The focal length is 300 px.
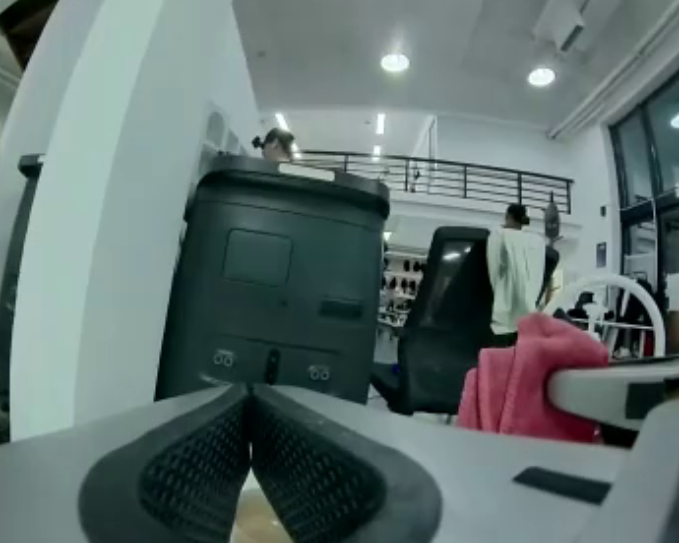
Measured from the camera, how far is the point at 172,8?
0.395 meters

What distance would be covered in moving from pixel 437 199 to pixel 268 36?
14.393 feet

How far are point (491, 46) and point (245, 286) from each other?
248.78 inches

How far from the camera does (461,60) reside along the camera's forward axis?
4.842m

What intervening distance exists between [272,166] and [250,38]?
16.742 feet

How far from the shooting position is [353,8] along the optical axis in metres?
3.771

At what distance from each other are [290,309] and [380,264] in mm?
291

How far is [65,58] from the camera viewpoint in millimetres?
804

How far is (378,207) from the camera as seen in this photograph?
0.799 meters

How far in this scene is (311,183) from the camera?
0.690 metres

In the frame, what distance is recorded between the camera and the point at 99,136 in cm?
36.0

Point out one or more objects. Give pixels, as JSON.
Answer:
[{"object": "bowl", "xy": [256, 536]}]

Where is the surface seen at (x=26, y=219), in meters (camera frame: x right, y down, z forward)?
(-1.099, -0.171, 0.670)

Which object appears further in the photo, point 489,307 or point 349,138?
point 349,138

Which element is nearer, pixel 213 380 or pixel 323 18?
pixel 213 380

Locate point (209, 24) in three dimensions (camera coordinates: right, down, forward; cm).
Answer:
(-27.6, -60.6, 53.2)

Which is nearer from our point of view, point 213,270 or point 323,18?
point 213,270

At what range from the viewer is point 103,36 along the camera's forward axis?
1.219 feet
